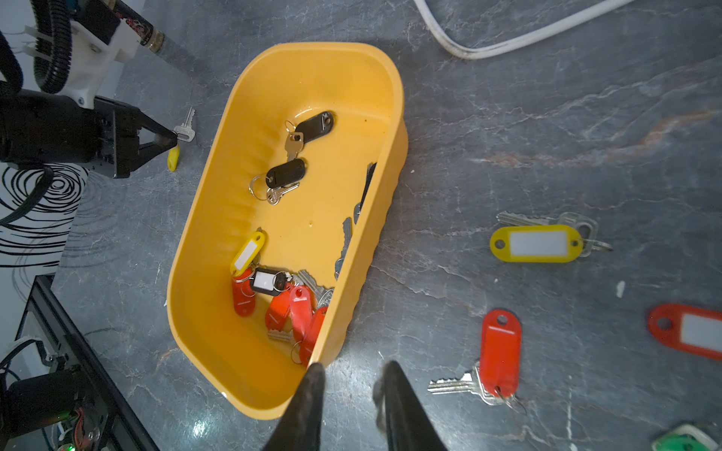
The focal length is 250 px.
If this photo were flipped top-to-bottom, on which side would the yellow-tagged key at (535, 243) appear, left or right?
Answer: Right
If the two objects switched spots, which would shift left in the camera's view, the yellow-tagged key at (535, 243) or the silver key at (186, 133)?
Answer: The yellow-tagged key
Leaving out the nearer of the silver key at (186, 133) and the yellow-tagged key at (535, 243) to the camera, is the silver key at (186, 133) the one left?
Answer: Yes
